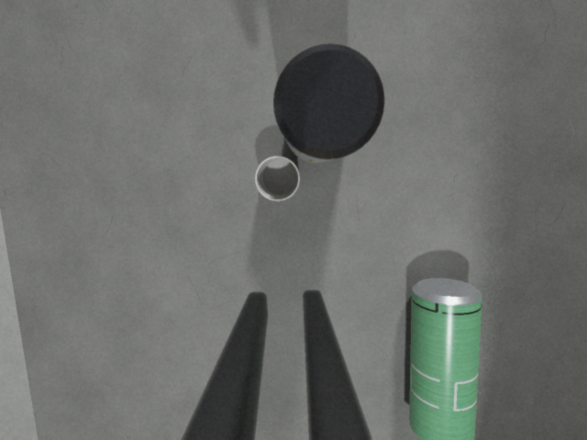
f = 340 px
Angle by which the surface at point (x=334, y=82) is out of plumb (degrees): 90°
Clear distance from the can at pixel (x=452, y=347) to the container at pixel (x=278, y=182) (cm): 12.9 cm
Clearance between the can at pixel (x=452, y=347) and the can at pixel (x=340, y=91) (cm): 12.7 cm
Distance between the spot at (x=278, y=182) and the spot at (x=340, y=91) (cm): 14.5 cm
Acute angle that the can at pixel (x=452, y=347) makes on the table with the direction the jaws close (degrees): 90°
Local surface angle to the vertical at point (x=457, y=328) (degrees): 86°
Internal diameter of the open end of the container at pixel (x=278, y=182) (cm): 3.2 cm
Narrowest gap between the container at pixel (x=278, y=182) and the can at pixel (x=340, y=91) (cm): 0.6 cm
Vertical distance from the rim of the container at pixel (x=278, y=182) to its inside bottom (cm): 3.8 cm
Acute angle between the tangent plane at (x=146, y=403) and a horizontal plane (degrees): 0°
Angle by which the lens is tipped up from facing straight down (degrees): 9°
